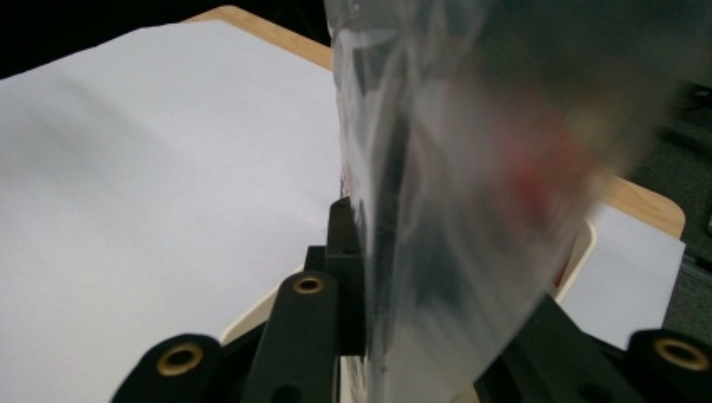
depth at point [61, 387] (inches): 10.1
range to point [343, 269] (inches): 3.2
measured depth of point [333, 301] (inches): 2.7
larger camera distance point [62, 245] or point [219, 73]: point [219, 73]
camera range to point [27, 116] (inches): 17.5
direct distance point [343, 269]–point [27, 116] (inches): 21.8
